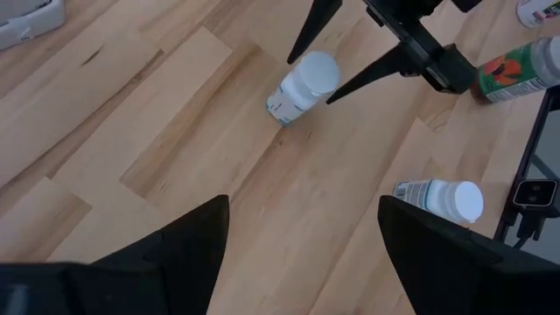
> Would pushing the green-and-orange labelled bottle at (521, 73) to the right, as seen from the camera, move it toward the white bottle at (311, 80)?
no
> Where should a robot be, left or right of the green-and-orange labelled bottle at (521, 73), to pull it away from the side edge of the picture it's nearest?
left
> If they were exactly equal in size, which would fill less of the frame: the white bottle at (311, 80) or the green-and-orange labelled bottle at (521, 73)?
the green-and-orange labelled bottle
